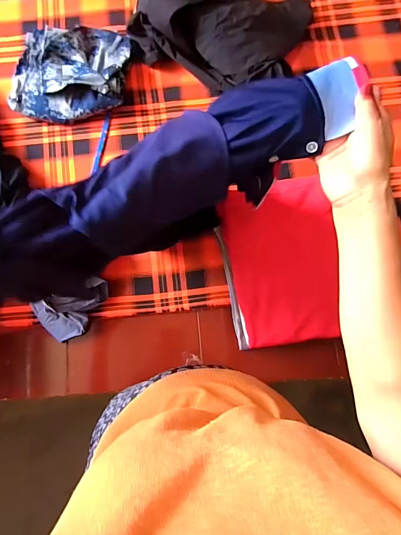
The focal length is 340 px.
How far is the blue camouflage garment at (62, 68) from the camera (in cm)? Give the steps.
Endpoints: (11, 80), (125, 79)
Actual size ≈ 28.2 cm
Apparent size = √((125 − 11)² + (80 − 79)²) = 114 px
Distance = focal length × actual size / apparent size = 340 × 28.2 / 114 = 84.1 cm
